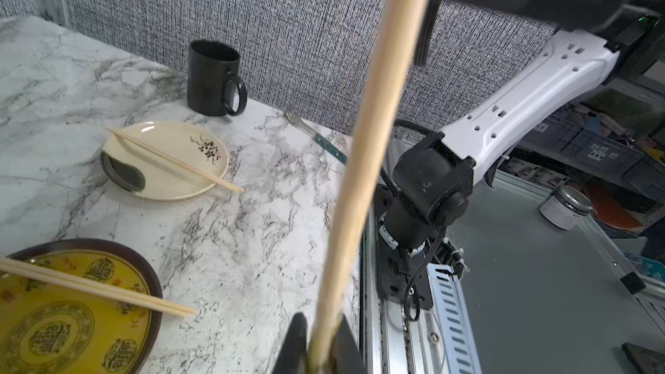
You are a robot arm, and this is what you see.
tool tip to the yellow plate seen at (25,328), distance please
0.258 metres
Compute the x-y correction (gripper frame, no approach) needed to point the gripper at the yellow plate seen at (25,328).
Left: 0.217 metres, then down: 0.114 metres
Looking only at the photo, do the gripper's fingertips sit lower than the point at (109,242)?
Yes
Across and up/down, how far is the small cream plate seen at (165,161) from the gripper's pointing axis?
Left: 0.194 metres, then down: 0.082 metres
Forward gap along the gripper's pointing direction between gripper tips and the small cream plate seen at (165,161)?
0.278 metres
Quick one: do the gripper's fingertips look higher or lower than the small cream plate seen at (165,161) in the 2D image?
Lower
